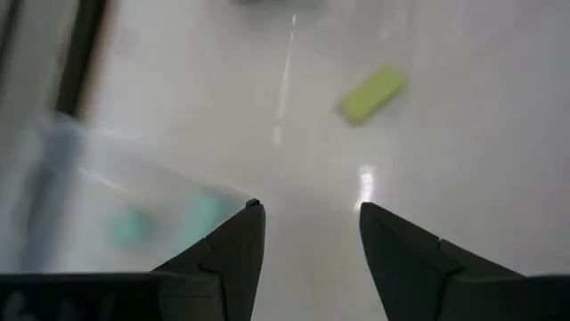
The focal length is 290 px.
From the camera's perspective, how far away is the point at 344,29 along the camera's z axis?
297mm

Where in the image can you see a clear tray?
(134, 205)

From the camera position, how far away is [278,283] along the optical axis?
0.875 ft

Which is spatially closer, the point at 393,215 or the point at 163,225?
the point at 393,215

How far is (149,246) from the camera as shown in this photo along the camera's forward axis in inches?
10.78

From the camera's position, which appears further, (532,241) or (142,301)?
(532,241)

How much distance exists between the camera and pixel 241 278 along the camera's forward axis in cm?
7.2

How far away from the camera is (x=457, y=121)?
0.280 m

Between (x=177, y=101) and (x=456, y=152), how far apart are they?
0.281 m

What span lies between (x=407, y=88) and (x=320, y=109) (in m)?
0.090

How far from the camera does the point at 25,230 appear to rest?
0.912 feet

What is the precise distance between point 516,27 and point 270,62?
25.3cm

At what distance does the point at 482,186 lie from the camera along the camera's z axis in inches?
10.68

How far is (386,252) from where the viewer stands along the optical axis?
3.31 inches

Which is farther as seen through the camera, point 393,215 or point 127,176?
point 127,176

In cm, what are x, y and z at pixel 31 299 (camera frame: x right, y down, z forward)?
(-3.1, 1.7, 3.5)

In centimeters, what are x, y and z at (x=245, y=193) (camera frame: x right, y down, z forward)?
(-4.1, 2.9, 27.8)

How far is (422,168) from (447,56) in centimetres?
11.8
